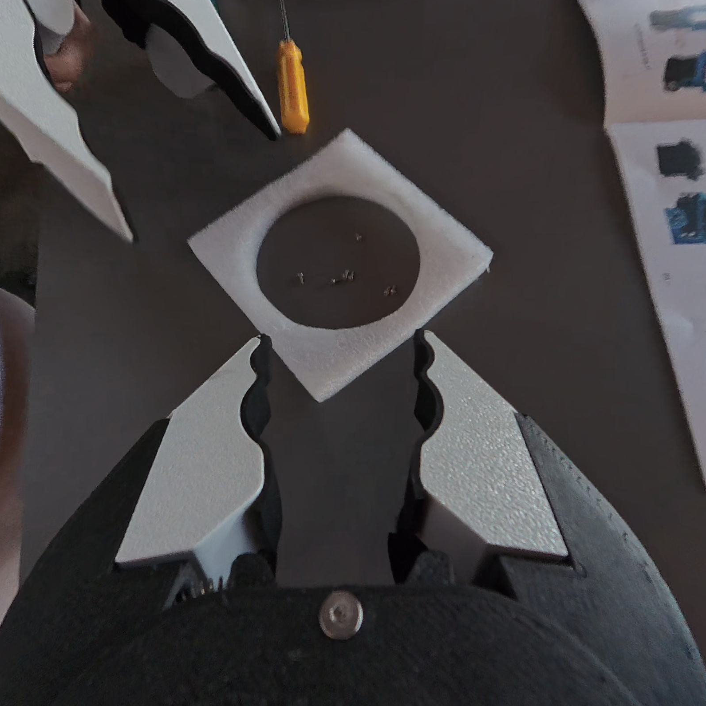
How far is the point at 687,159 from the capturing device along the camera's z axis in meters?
0.212

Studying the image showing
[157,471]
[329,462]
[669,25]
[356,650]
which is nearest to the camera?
[356,650]

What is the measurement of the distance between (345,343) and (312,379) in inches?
0.97

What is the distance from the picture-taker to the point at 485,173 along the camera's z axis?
0.720ft

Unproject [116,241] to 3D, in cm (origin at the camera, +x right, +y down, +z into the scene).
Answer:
(-14.4, -6.7, 21.8)

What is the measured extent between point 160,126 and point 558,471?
30.5cm

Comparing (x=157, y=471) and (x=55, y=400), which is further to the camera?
(x=55, y=400)

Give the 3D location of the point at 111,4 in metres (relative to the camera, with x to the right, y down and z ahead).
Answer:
(-0.121, -0.173, 0.184)

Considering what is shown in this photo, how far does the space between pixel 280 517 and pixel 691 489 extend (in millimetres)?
179

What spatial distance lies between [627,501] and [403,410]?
10.3 cm

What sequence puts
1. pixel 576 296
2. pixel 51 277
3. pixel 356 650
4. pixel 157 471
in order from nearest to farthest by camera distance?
pixel 356 650
pixel 157 471
pixel 576 296
pixel 51 277

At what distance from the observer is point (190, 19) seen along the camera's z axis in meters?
0.177

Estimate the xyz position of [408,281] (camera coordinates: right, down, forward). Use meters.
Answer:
(0.030, -0.038, 0.197)

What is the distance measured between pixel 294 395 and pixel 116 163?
0.669 ft

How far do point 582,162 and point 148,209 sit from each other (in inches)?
10.39

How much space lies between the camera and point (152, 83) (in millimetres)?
265

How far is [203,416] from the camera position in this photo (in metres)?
0.090

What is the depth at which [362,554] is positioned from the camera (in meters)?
0.152

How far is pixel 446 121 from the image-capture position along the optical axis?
0.773 ft

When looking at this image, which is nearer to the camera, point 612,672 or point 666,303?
point 612,672

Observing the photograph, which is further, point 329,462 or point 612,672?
point 329,462

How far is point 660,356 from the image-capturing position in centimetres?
17.6

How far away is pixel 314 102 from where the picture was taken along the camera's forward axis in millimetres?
248
